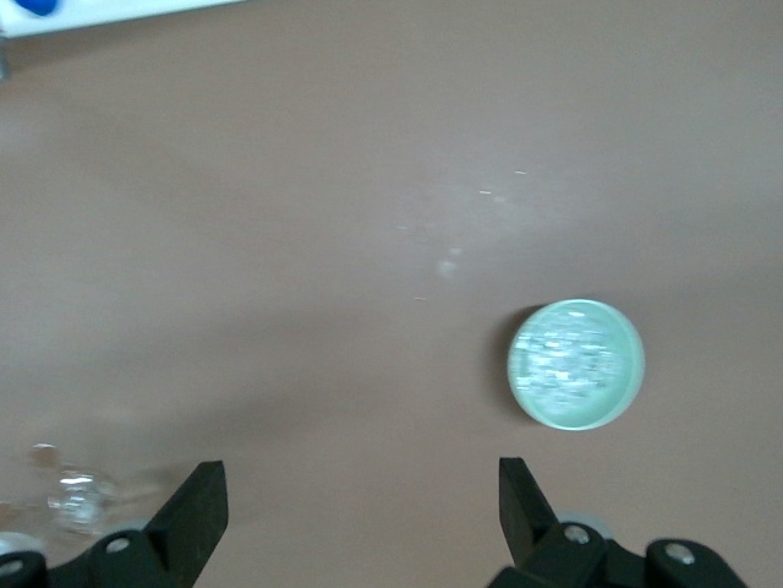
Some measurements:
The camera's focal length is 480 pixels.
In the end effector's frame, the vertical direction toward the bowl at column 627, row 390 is down.
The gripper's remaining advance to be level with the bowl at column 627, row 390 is 13 in.
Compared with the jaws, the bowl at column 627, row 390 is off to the right.
